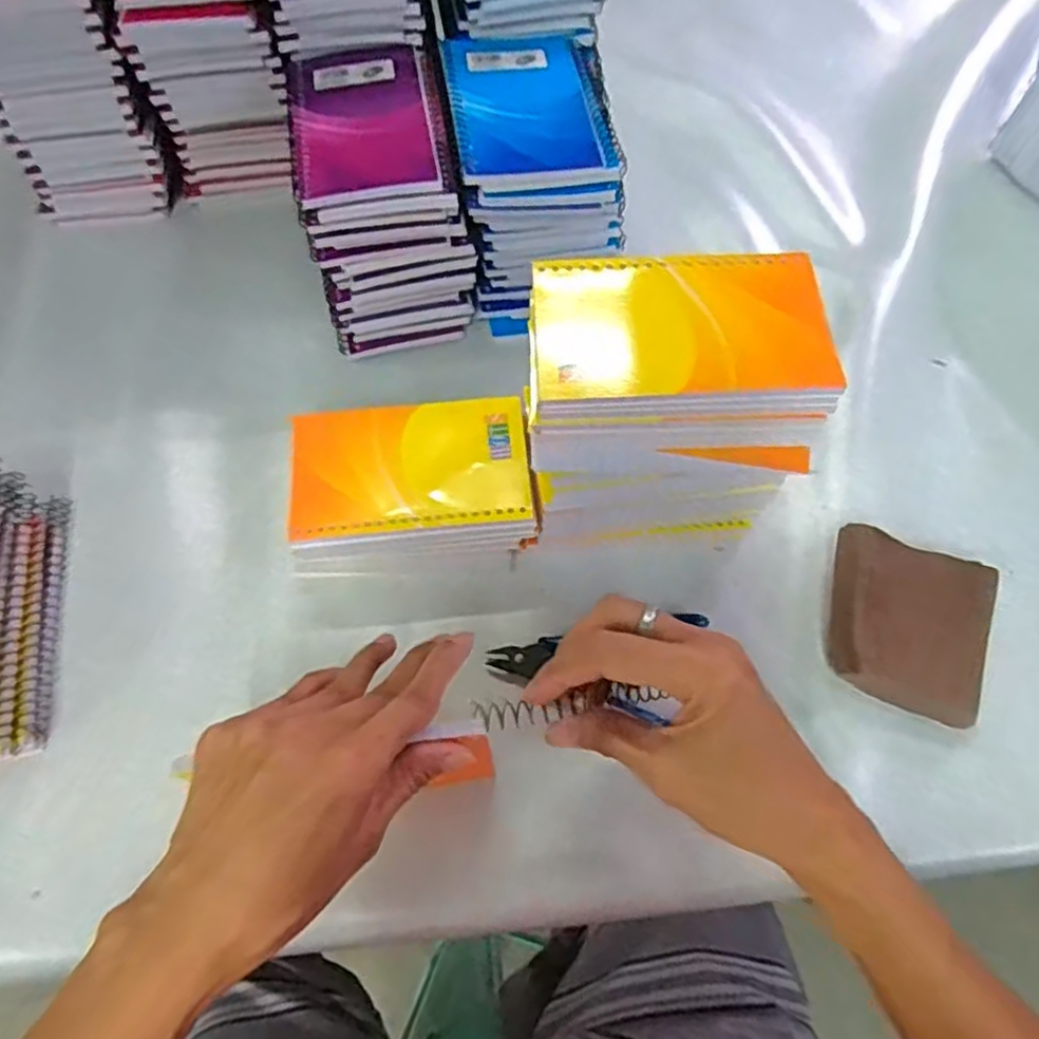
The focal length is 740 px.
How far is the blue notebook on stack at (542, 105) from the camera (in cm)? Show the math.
Edge pixels: (451, 118), (610, 119)
True size: about 9.7 cm
Size in pixels = sqrt((610 - 451)^2 + (119 - 118)^2) = 159 px
Distance = focal length * true size / size in pixels = 740 * 9.7 / 159 = 45.1 cm
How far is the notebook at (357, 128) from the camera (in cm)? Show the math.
Edge pixels: (366, 50), (366, 200)
True size: about 9.2 cm
Size in pixels = 200 - 50 = 150 px
Distance = focal length * true size / size in pixels = 740 * 9.2 / 150 = 45.4 cm
